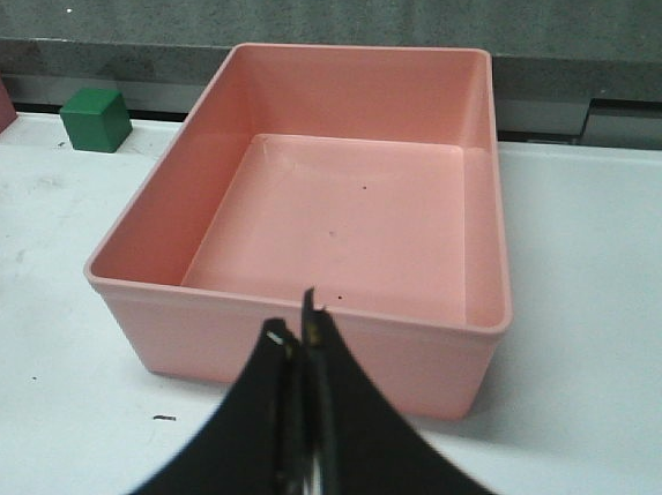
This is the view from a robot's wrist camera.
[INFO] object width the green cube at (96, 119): 6.8 cm
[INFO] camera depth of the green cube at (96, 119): 58.7 cm
